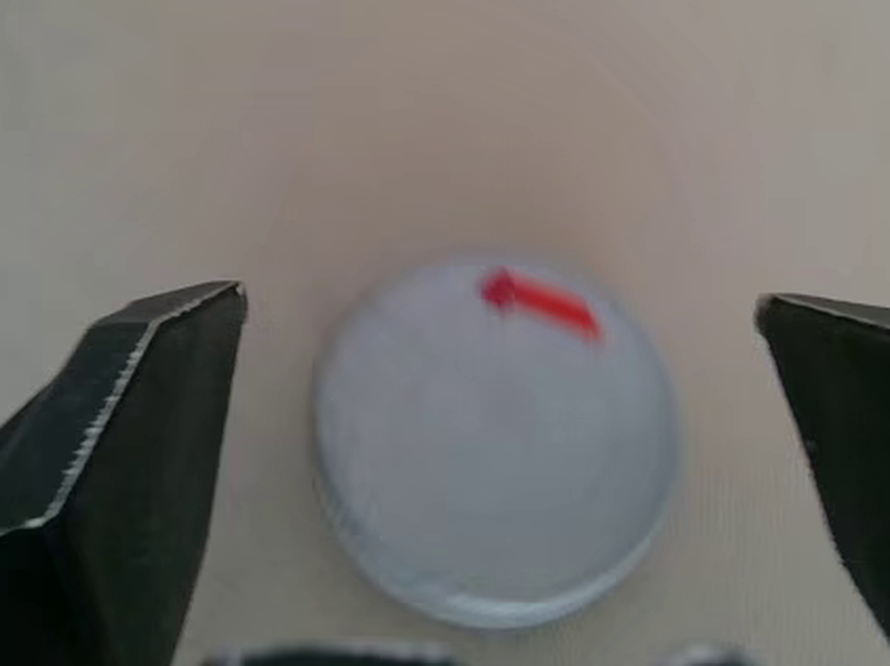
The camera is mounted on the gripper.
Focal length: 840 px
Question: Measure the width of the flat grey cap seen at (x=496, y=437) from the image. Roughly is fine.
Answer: 5 cm.

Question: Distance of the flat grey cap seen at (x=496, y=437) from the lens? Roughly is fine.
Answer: 12 cm.

